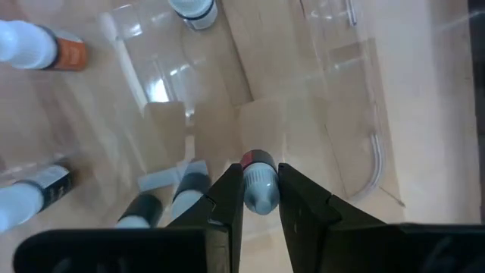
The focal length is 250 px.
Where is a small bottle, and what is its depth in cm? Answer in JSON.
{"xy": [38, 48], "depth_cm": 9.2}
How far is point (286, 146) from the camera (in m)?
0.146
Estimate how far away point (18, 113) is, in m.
0.134
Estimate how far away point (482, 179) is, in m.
0.157
